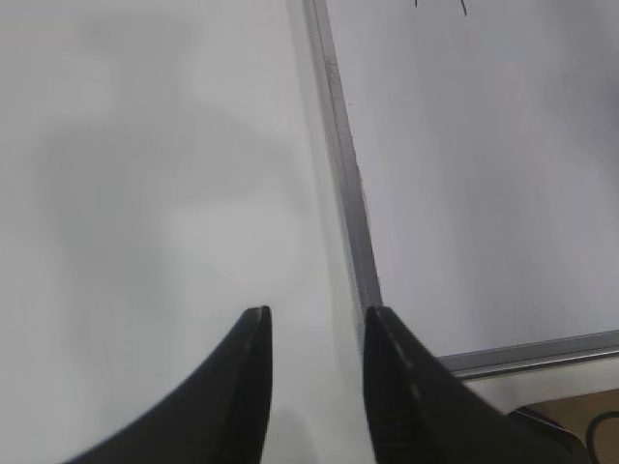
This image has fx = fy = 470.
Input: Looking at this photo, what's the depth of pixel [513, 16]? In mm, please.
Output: 423
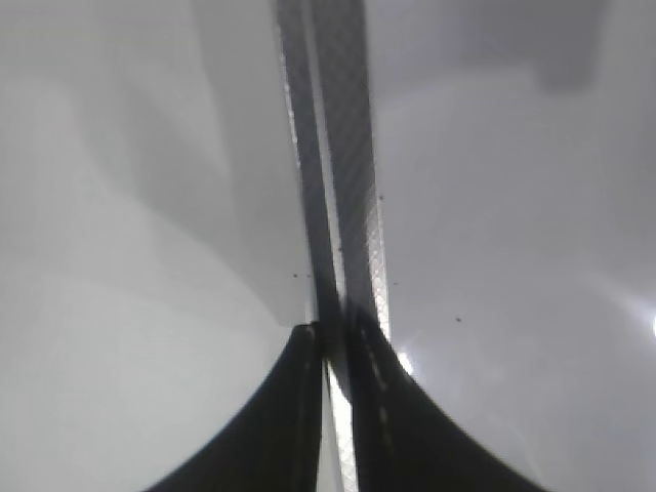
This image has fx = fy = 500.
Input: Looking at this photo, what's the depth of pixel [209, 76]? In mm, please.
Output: 108
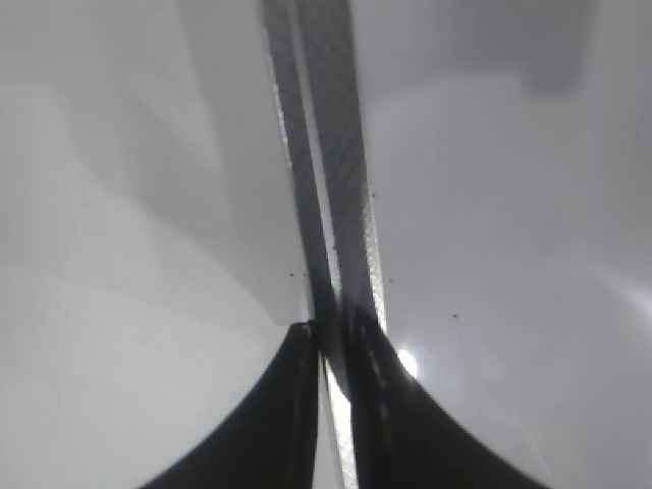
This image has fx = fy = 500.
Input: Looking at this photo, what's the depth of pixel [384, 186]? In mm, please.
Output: 116
